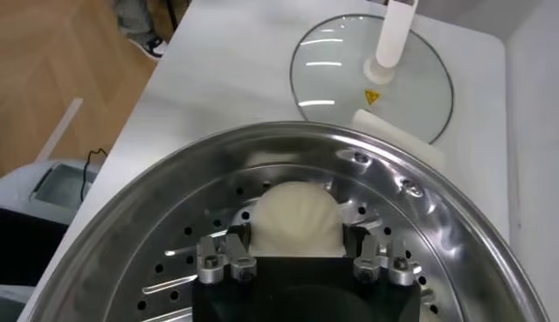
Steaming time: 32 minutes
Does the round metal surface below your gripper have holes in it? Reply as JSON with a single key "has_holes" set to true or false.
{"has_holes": true}
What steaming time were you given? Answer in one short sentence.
The steaming time is 32 minutes.
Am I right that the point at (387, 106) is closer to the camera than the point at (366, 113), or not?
No
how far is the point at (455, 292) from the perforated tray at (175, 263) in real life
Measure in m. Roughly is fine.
0.22
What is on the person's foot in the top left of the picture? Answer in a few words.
A dark shoe with white parts
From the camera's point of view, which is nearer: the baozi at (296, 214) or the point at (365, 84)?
baozi at (296, 214)
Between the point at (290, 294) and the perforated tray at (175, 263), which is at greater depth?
perforated tray at (175, 263)
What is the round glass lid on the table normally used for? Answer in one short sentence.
It is normally used to cover a pot or pan while cooking.
